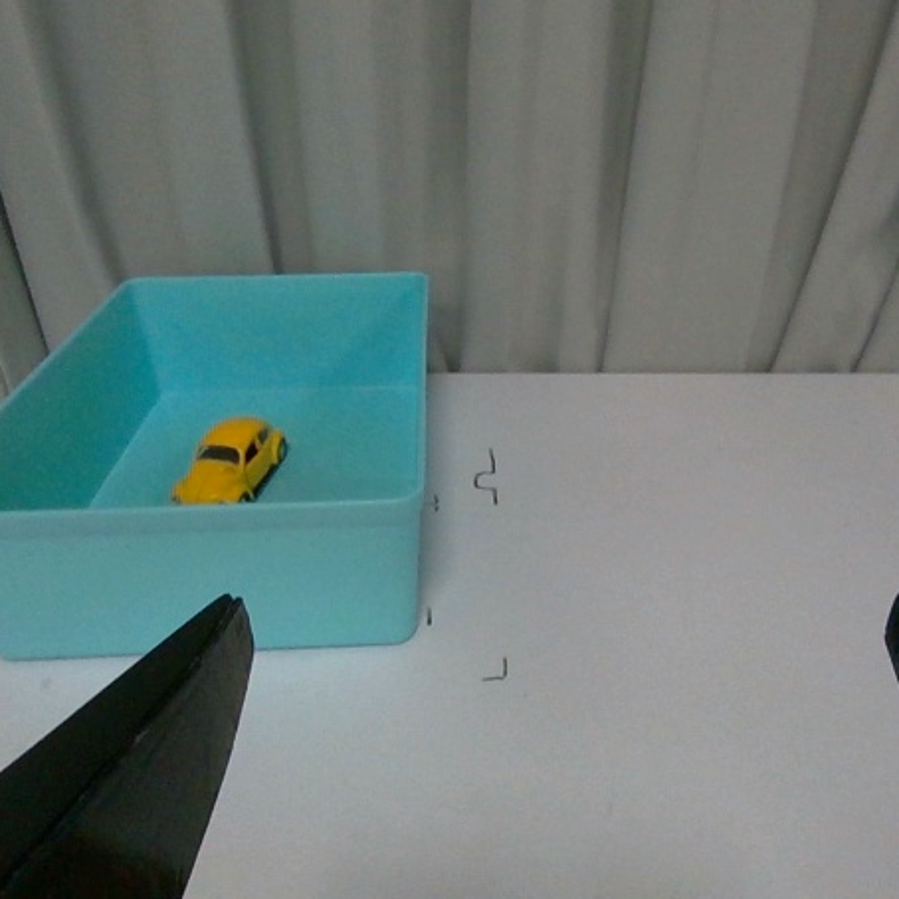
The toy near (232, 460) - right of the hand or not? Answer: no
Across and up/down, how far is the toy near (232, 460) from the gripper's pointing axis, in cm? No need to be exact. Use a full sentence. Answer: The in-plane displacement from the gripper axis to the toy near (232, 460) amounts to 17 cm left and 19 cm down.
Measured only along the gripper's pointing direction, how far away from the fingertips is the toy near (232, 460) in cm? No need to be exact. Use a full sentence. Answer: Moving straight along its axis, the tool tip reaches the level of the toy near (232, 460) after 35 cm.
